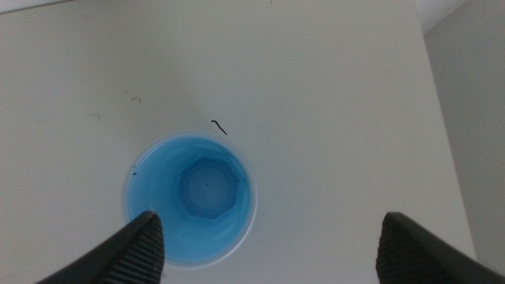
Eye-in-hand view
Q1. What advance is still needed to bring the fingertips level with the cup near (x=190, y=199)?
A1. Around 145 mm to go.

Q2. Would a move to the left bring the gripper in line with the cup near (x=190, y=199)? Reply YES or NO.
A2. YES

